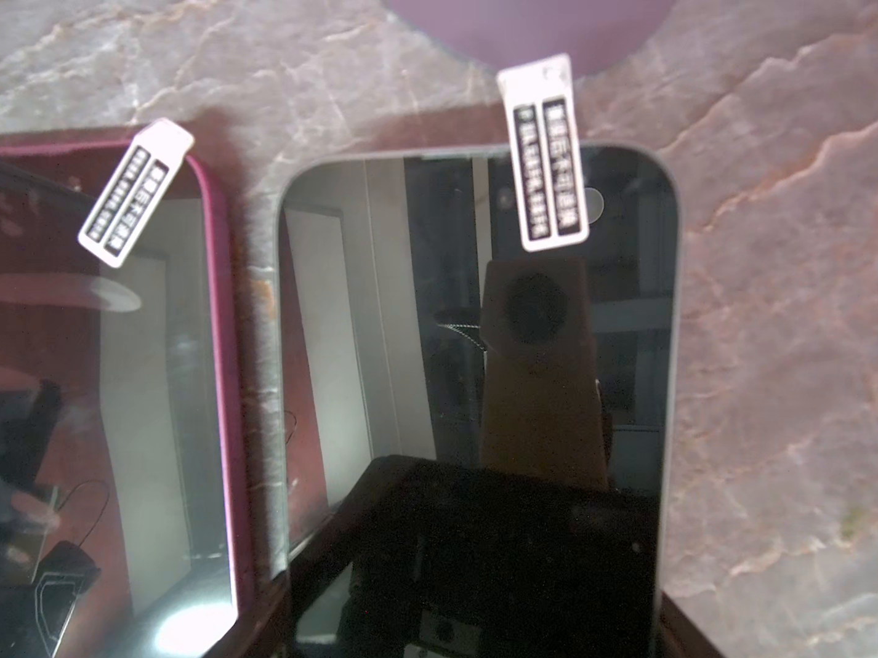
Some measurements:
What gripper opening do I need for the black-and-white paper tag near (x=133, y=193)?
1.1cm

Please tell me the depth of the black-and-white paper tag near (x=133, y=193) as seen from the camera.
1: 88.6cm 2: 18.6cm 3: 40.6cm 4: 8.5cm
4: 8.5cm

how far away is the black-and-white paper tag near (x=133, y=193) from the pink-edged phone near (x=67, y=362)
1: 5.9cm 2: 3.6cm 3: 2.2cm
2: 3.6cm

